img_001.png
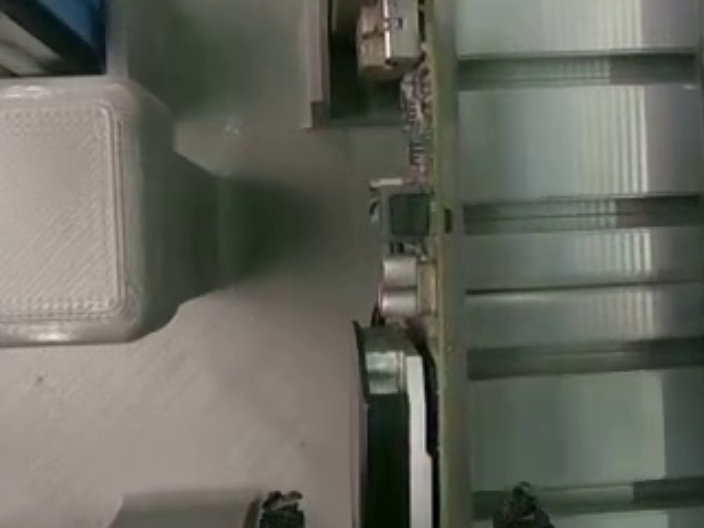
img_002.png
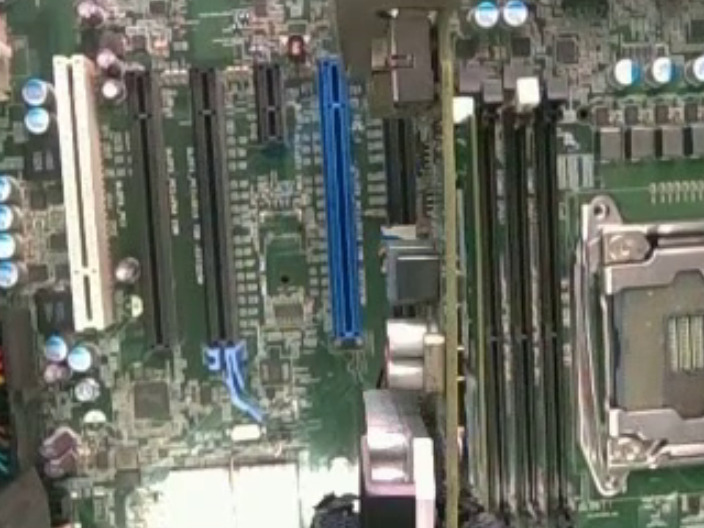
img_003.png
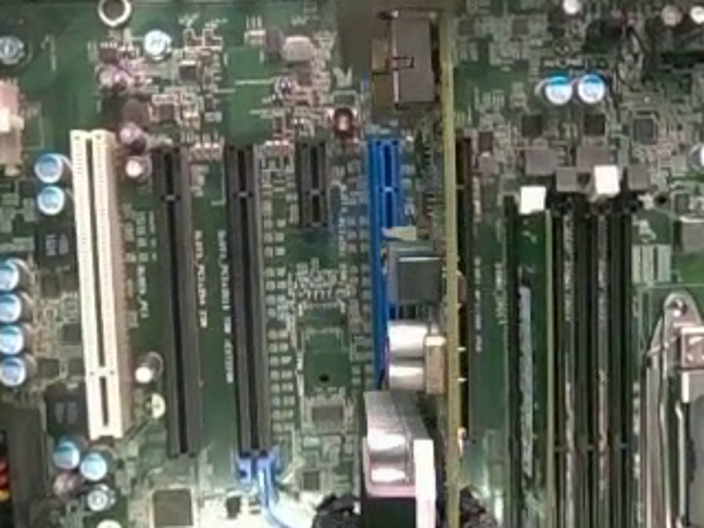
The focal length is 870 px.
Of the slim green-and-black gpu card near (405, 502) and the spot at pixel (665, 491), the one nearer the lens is the slim green-and-black gpu card near (405, 502).
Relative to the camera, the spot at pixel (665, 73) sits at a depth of 25.4 cm.
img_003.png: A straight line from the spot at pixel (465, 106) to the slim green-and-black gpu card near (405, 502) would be 14.8 cm long.
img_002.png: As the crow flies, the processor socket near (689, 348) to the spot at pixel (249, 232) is 15.4 cm.
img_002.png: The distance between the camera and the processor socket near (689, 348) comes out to 29.4 cm.
